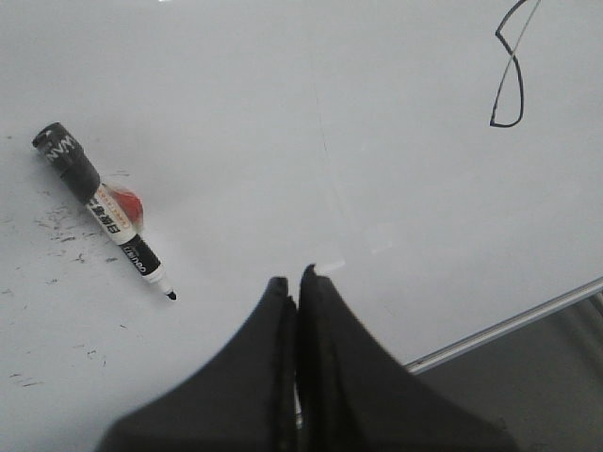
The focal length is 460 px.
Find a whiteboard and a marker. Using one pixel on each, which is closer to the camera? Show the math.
Whiteboard: at (285, 136), depth ~ 33.5 cm
Marker: at (53, 141), depth ~ 26.2 cm
Compare the depths: 26.2 < 33.5
Closer: marker
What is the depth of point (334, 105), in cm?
33.8
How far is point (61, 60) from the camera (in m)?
0.273
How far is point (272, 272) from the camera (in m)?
0.373
